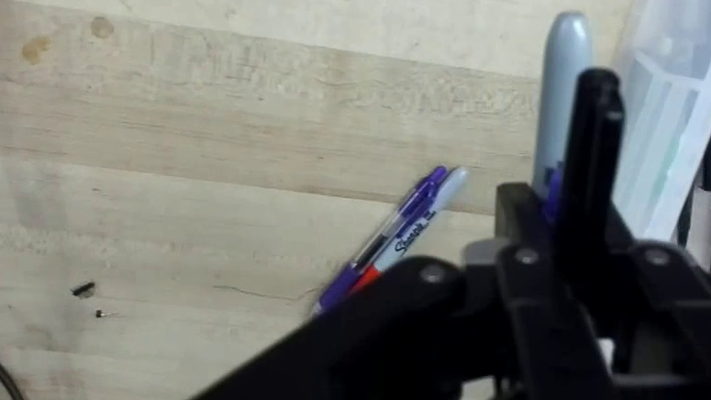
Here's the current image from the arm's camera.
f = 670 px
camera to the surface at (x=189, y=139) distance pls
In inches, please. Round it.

The camera is 16 in from the surface at (x=189, y=139).

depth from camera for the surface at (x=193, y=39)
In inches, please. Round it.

Close to 15 in.

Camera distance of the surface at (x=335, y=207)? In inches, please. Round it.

Around 17 in.

